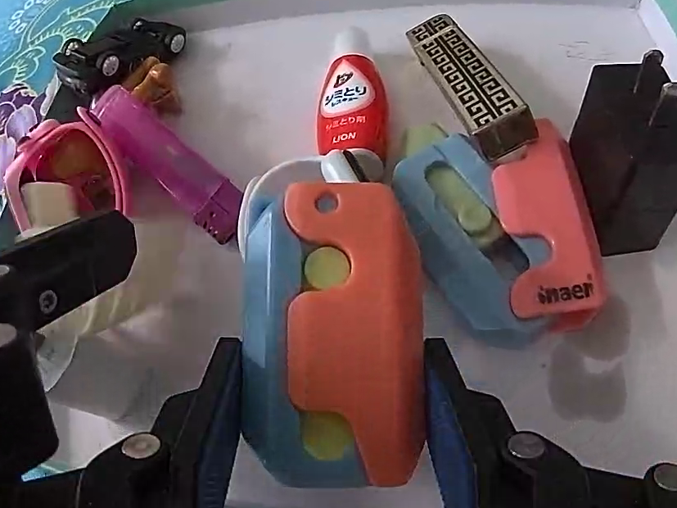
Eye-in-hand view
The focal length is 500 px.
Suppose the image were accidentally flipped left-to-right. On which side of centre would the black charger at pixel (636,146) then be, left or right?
left

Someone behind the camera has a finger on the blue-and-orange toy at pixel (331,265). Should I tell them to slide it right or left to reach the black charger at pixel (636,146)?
right

